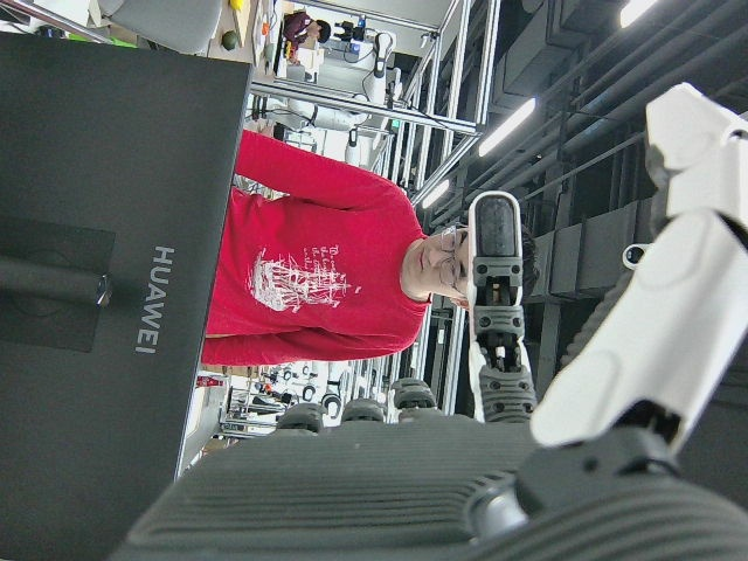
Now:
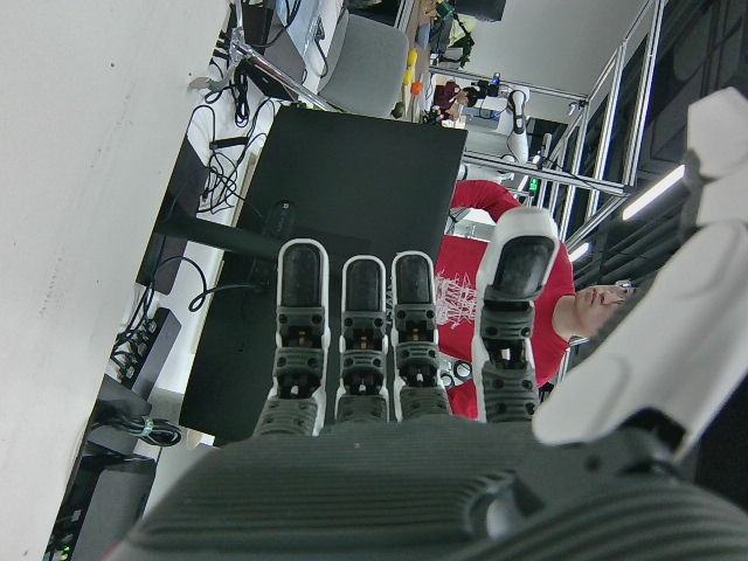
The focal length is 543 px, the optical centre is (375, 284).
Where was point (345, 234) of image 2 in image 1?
[80, 220]
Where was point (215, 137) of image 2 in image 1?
out of view
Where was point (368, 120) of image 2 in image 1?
[106, 49]
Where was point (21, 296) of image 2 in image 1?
out of view
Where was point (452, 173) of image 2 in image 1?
[232, 125]
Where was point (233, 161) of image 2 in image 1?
out of view
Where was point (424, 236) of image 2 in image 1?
[197, 218]
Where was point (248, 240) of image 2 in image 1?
out of view
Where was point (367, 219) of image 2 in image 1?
[112, 196]
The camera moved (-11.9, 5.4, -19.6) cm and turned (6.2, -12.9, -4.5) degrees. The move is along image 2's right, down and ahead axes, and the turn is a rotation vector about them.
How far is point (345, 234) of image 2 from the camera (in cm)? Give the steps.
Match in image 1: (80, 220)
Lens distortion: small
Without the rotation = (80, 220) rotated by (-6.2, 12.9, 4.5) degrees = (228, 266)
Parallax in x = 228 - 345 = -117 px
Pixels from centre = 228 - 375 = -147 px
Depth = (focal length * move right - pixels from centre * move ahead) / parallax = (543 * (-11.9) - (-147) * (-19.6)) / (-117) = (-6461.7 - 2881.2) / (-117) = -9342.9 / (-117) = 79.9 cm
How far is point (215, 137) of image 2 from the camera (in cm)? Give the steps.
Match in image 1: out of view, so can't triangulate
Depth: about 94.4 cm
